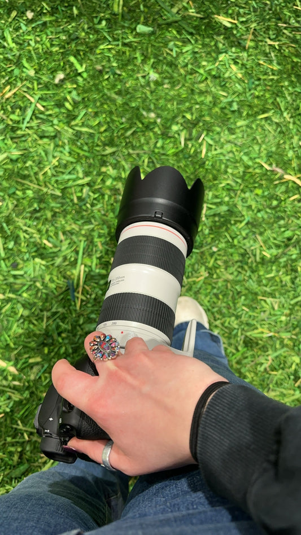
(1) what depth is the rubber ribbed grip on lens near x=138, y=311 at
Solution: about 61.4 cm
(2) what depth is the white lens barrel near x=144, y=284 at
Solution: about 62.8 cm
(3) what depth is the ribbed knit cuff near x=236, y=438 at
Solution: about 47.8 cm
